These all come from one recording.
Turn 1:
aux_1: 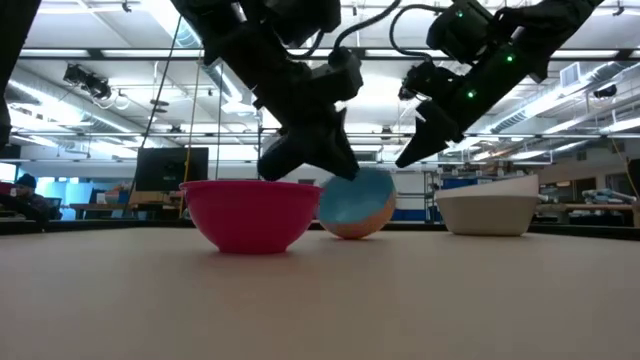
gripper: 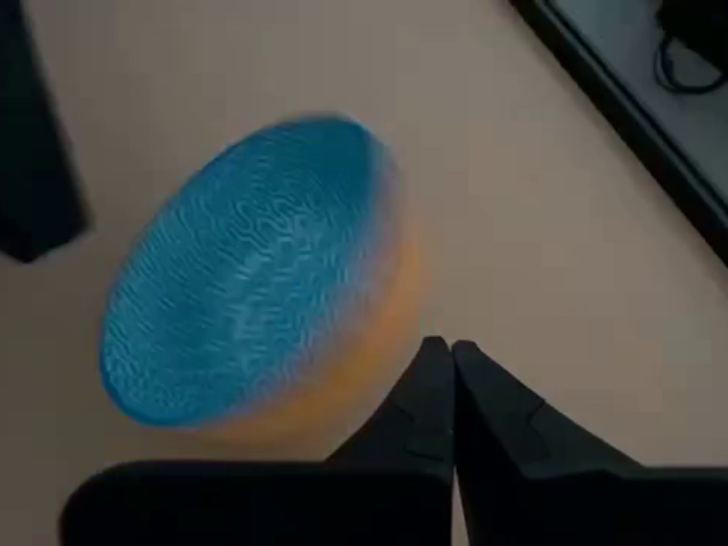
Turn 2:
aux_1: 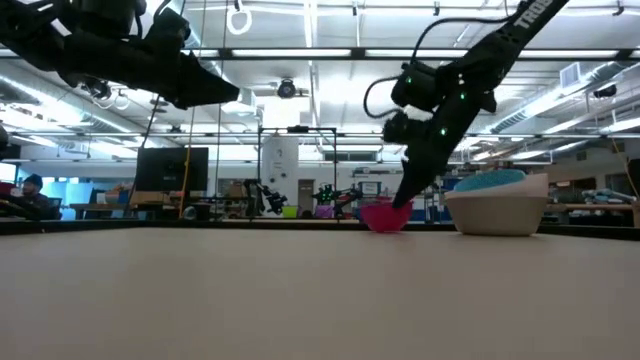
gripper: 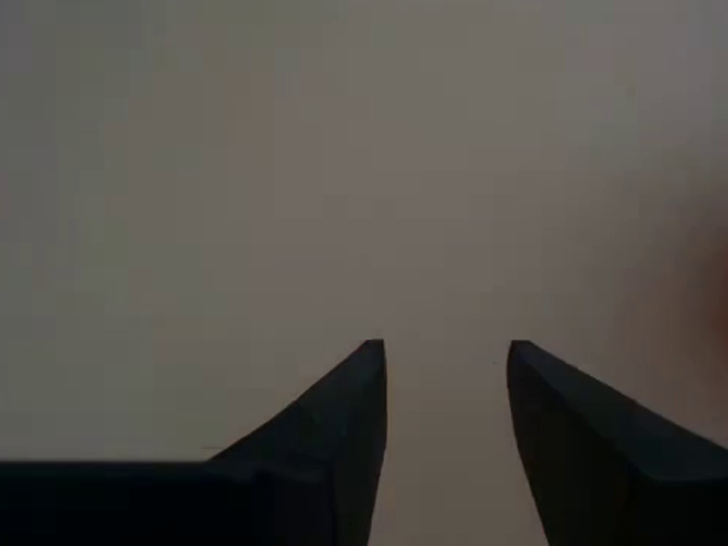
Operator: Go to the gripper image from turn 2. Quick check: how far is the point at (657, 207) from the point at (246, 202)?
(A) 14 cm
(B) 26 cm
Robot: (A)
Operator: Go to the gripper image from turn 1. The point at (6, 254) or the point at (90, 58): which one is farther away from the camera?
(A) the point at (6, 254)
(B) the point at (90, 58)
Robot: (B)
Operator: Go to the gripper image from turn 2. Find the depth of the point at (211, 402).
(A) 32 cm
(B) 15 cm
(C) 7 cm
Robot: (B)
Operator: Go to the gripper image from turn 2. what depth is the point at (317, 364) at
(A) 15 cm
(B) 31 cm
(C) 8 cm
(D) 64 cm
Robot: (A)
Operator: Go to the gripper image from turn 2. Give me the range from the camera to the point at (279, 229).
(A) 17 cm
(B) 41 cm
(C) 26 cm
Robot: (A)
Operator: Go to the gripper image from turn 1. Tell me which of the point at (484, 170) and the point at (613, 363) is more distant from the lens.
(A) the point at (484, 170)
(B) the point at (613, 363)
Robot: (A)
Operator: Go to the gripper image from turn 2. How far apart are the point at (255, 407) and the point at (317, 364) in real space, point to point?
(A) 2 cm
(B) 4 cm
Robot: (A)
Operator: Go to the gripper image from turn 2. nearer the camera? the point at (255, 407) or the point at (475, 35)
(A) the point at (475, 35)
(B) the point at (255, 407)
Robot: (B)
